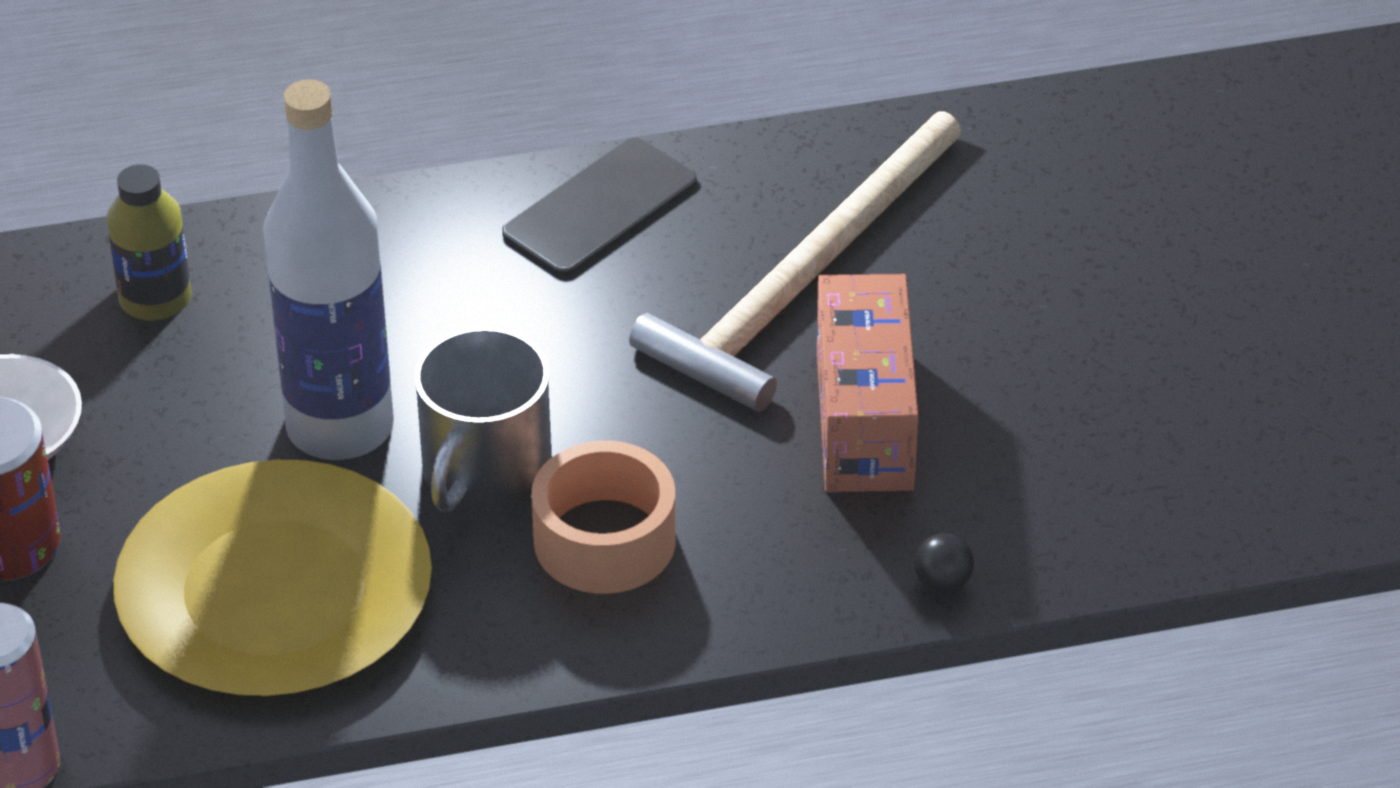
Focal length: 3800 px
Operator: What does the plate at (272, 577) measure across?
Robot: 0.21 m
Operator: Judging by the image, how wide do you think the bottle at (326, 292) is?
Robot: 0.08 m
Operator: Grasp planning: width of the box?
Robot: 0.07 m
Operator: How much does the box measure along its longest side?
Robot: 0.16 m
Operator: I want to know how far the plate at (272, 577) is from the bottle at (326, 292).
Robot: 0.20 m
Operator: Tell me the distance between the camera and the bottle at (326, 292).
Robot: 2.52 m
